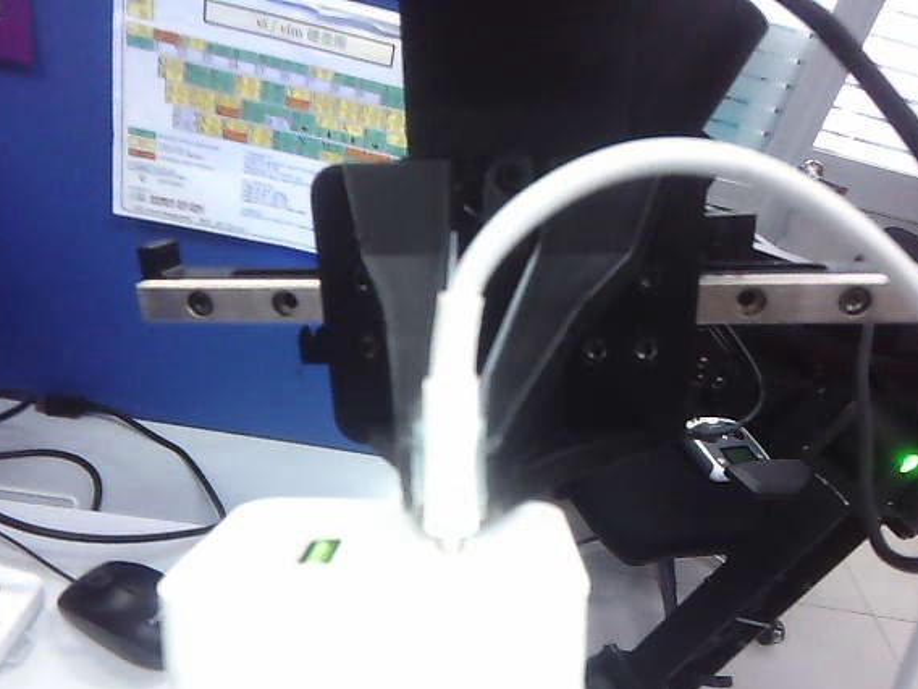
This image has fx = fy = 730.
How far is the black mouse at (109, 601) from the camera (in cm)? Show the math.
Physical size ≈ 6.4 cm
Edges: (109, 563), (111, 649)
Size in pixels = sqrt((111 - 109)^2 + (649 - 563)^2) = 86 px
Depth = focal length * physical size / size in pixels = 730 * 6.4 / 86 = 54.3 cm
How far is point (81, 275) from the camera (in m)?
0.694
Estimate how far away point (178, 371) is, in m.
0.760
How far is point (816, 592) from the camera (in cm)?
190.5
